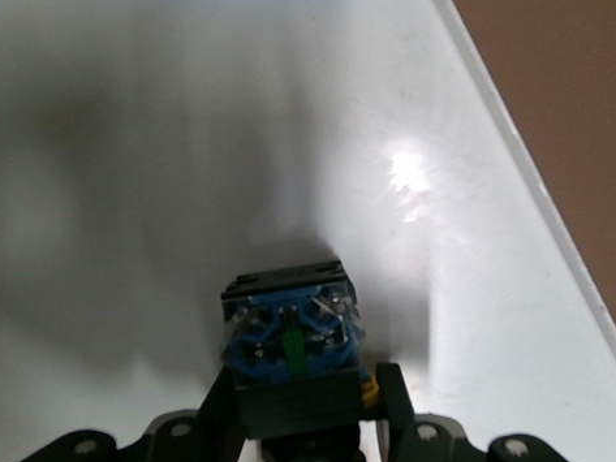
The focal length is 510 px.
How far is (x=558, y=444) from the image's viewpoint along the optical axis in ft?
0.544

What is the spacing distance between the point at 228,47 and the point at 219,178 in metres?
0.038

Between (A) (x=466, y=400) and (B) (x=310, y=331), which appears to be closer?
(B) (x=310, y=331)

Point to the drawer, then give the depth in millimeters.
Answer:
(163,117), 149 millimeters

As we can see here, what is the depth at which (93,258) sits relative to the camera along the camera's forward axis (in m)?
0.154

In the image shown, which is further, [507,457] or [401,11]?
[401,11]

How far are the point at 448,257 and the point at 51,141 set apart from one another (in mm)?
123

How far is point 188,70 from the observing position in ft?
0.483

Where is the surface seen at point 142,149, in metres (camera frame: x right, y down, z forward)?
(-0.048, -0.024, 0.150)

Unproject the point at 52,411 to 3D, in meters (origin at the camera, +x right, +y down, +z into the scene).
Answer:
(-0.077, 0.055, 0.160)

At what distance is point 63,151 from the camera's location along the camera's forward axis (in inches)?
5.90

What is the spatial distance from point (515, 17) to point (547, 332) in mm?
150

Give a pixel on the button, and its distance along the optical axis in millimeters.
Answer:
(291, 350), 133 millimeters

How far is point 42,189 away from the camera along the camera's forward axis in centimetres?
15.1

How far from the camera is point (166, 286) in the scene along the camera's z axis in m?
0.156

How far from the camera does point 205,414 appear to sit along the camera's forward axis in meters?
0.130

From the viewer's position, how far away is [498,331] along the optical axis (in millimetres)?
160

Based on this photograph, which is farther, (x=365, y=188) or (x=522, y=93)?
(x=522, y=93)

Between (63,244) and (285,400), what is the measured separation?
0.080 metres
